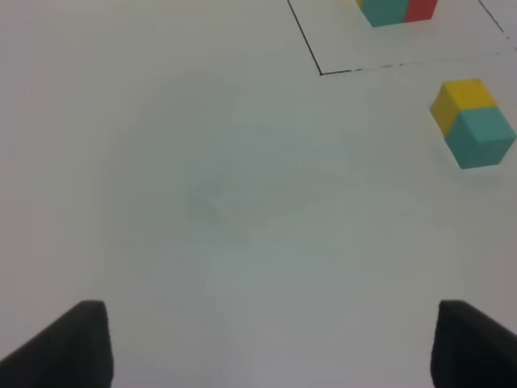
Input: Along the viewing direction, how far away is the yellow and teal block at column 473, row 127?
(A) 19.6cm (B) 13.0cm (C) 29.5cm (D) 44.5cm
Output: D
